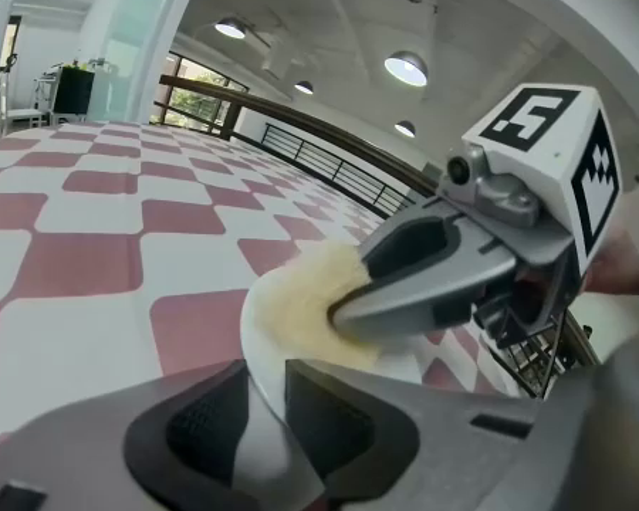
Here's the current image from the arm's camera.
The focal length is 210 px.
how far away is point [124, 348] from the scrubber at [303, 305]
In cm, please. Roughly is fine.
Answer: 10 centimeters
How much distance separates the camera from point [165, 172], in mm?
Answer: 244 millimeters
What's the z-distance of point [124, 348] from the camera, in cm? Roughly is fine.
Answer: 7 centimeters
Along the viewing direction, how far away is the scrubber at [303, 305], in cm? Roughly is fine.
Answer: 12 centimeters
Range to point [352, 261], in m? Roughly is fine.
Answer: 0.13 meters
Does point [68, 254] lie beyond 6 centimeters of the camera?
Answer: Yes
